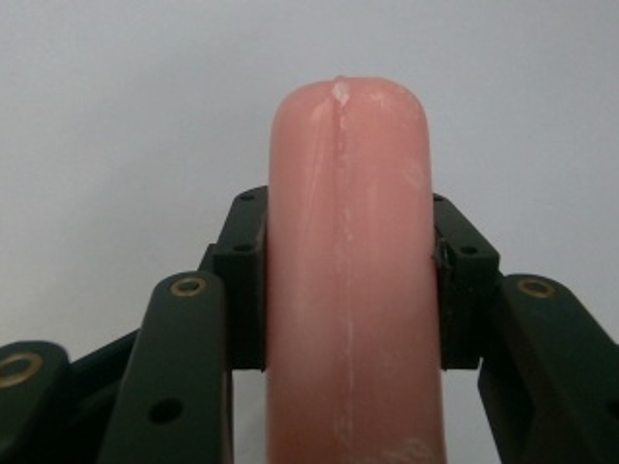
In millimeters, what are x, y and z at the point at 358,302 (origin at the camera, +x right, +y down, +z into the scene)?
(8, 12, 70)

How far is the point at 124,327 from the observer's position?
6.13 inches

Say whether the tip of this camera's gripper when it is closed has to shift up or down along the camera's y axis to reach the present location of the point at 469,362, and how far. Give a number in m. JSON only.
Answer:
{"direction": "down", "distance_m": 0.030}

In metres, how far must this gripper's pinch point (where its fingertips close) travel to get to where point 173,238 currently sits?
0.084

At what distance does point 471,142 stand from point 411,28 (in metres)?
0.065

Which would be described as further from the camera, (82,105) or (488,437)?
(82,105)

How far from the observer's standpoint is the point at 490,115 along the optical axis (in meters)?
0.192

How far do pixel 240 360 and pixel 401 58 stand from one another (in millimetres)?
168

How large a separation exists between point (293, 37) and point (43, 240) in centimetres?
13.9

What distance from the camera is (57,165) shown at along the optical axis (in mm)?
173

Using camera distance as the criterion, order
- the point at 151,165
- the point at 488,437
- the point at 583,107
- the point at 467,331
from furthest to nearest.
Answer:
the point at 583,107, the point at 151,165, the point at 488,437, the point at 467,331

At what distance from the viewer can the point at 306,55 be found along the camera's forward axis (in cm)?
19.5

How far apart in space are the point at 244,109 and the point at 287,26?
0.049 meters

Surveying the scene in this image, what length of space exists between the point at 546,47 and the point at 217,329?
219mm

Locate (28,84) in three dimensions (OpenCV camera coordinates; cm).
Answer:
(-12.3, -6.5, 18.3)

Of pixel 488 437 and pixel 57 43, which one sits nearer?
pixel 488 437

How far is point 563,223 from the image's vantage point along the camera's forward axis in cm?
17.9

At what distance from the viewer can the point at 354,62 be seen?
0.195 metres

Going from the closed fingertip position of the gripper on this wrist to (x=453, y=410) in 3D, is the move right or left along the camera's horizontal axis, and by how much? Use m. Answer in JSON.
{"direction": "right", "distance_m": 0.048}

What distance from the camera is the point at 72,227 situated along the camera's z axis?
16.6cm

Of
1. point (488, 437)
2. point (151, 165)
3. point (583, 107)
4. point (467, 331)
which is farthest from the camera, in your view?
point (583, 107)

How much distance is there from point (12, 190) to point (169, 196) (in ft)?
0.205

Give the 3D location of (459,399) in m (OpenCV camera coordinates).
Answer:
(0.056, 0.062, 0.156)

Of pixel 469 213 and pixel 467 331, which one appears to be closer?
pixel 467 331

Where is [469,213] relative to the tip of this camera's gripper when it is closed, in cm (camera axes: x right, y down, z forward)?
(6.2, -0.3, 7.0)

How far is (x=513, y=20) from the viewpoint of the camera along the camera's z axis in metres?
0.208

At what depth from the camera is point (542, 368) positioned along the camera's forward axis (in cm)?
5.7
